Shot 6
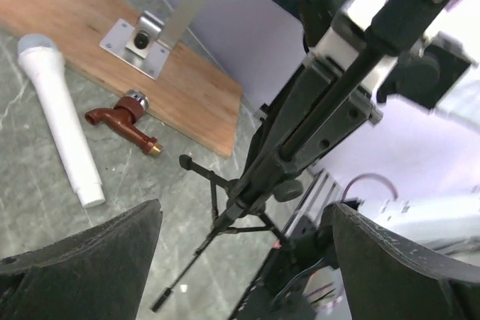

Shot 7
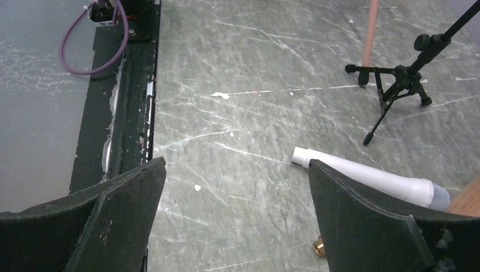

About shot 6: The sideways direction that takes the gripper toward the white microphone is left.
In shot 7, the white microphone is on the right.
